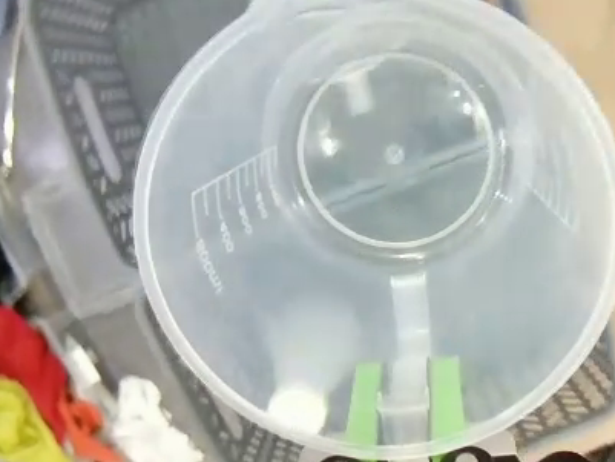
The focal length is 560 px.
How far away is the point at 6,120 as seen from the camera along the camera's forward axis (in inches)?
56.12

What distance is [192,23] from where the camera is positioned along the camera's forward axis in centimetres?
44.3

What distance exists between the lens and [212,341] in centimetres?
11.9

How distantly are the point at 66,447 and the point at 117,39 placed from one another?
1267 mm

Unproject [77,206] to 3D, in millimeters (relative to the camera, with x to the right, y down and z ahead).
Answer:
(-633, -69, 1446)

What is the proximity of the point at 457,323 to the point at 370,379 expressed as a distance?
0.032 metres

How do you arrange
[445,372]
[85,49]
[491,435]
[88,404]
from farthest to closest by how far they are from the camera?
[88,404], [85,49], [445,372], [491,435]

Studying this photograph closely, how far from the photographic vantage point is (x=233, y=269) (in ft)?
0.461

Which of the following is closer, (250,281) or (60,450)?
(250,281)

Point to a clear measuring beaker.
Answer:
(387, 207)

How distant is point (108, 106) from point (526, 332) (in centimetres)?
38.0

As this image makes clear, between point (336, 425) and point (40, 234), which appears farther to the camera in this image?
point (40, 234)

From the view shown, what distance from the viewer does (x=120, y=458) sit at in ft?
4.995

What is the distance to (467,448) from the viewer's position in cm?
10.4

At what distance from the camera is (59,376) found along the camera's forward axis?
139.7 centimetres

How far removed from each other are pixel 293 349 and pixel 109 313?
148.9cm

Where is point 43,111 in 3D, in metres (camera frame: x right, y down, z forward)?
(-0.733, -0.330, 1.404)

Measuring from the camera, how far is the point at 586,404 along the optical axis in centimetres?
37.2
